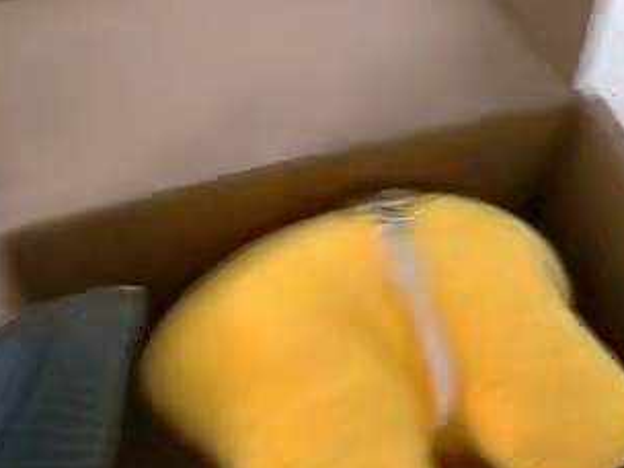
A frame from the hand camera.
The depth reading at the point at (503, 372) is 15.1 cm.
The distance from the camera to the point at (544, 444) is 14.5 cm.
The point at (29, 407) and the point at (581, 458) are 10.9 cm apart.
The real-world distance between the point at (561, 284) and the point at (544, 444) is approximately 4.0 cm.
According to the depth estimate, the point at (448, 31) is 22.7 cm from the camera.
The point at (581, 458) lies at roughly 14.5 cm from the camera.
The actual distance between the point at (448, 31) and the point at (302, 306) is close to 10.7 cm.
